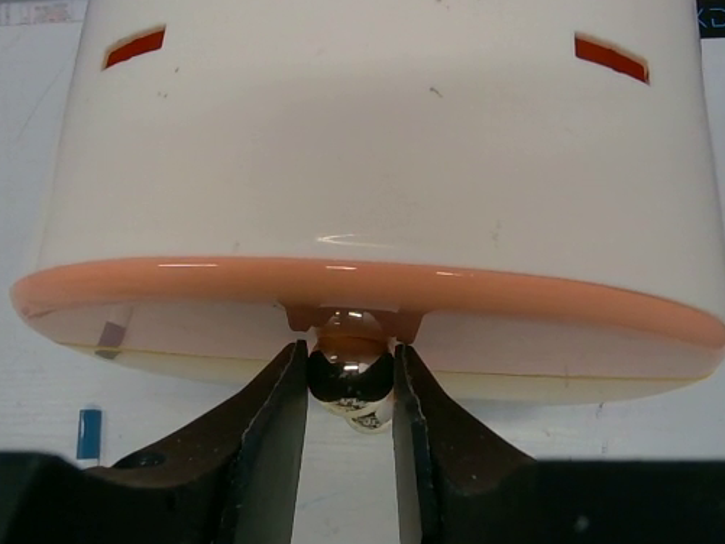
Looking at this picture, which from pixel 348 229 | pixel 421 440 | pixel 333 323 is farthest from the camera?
pixel 333 323

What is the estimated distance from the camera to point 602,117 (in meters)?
0.12

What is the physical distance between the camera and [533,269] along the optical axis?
108 millimetres

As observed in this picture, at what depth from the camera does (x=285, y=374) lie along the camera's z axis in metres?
0.12

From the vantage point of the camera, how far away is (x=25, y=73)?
436 mm

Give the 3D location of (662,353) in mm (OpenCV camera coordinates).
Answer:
(73, 20, 136)

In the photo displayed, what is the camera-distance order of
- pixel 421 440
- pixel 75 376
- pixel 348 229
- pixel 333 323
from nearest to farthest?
pixel 421 440, pixel 348 229, pixel 333 323, pixel 75 376

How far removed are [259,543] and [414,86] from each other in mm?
90

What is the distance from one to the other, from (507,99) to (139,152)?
8.0 centimetres

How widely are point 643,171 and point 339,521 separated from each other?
0.28 meters

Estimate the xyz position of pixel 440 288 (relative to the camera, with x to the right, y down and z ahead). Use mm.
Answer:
(15, 3, 108)

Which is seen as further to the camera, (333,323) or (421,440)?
(333,323)

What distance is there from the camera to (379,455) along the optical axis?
1.110ft

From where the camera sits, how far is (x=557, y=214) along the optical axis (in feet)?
0.37

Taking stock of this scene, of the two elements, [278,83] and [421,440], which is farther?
[278,83]

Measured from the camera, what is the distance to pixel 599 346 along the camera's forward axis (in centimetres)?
13.3

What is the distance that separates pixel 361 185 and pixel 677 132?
80 millimetres

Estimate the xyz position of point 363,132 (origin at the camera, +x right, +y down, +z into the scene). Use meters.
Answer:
(0.000, -0.028, 0.116)

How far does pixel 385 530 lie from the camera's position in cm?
32.6

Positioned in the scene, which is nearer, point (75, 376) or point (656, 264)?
point (656, 264)

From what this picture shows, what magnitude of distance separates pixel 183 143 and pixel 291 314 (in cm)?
4.3

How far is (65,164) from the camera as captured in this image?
14.1 centimetres

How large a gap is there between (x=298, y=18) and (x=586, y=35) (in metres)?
0.06
